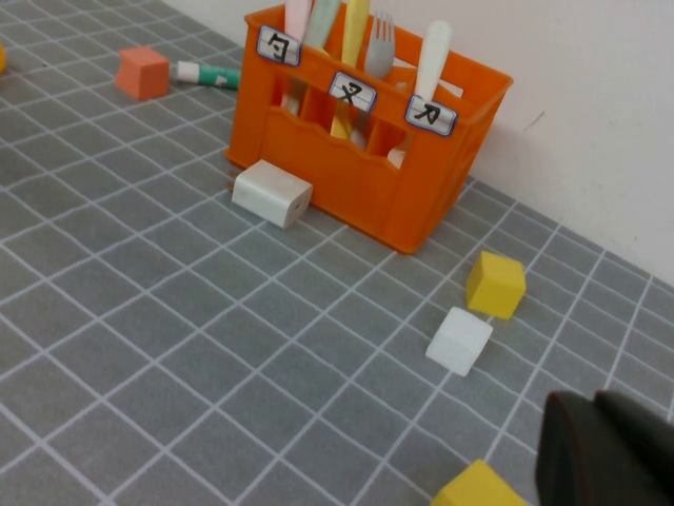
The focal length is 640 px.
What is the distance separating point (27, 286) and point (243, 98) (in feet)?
0.78

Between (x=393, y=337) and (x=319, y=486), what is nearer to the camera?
(x=319, y=486)

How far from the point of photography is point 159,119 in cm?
59.3

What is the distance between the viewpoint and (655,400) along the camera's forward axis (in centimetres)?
47.8

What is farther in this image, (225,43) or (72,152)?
(225,43)

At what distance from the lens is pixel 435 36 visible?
19.00 inches

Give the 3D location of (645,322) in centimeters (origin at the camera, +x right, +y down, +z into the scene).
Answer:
(26.5, 4.7, 55.0)

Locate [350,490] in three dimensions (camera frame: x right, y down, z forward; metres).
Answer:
(0.008, 0.123, 0.353)

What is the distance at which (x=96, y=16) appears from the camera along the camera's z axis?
0.72m

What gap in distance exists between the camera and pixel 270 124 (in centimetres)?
54.8

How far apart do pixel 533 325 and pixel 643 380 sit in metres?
0.09

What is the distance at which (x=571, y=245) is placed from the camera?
61.5 cm

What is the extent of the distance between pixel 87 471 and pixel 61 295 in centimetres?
12.7

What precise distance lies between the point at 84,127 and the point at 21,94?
6.9 cm

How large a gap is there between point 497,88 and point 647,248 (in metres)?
0.22

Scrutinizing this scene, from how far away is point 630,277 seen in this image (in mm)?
598

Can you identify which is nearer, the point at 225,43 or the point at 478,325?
the point at 478,325

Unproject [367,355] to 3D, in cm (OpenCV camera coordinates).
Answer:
(2.2, 6.0, 43.4)

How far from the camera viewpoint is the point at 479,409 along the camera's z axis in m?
0.42

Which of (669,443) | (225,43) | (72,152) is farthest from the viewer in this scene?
(225,43)

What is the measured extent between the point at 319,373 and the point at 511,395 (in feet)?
0.45

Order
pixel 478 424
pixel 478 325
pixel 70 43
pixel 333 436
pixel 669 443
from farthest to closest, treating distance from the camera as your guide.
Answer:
pixel 70 43 → pixel 478 325 → pixel 478 424 → pixel 333 436 → pixel 669 443

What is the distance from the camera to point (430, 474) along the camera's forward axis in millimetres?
375
